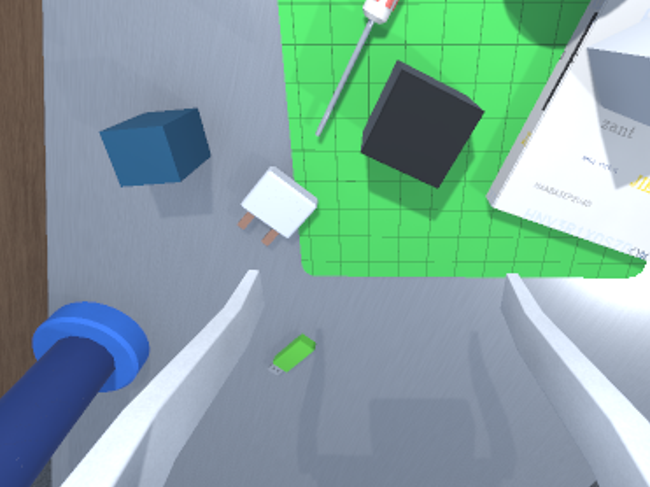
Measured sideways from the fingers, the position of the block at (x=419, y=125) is 20 mm right.
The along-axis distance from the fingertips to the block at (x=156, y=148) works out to 88 mm.
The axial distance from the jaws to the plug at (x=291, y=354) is 127 mm.
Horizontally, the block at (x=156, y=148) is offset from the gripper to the left.
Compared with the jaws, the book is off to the right.
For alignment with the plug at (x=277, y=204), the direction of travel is left.
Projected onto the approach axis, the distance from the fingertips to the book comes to 121 mm.
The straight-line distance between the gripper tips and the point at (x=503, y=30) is 183 mm.
